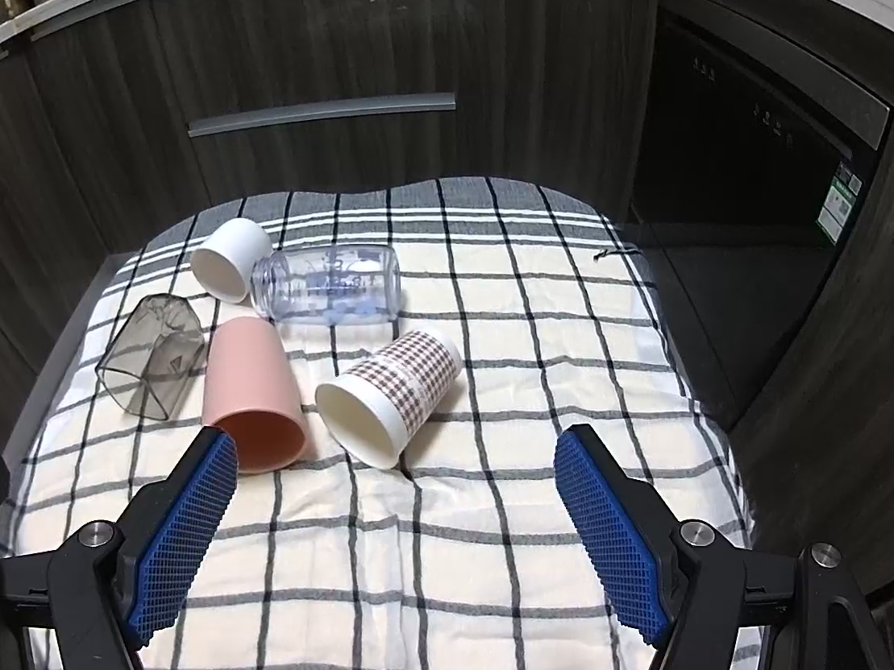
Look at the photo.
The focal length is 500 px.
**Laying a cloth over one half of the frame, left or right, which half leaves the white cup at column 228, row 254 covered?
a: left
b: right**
a

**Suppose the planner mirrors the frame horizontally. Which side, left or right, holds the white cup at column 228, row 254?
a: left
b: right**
b

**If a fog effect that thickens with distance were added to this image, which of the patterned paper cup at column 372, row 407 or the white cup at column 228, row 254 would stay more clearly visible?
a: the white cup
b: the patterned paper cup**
b

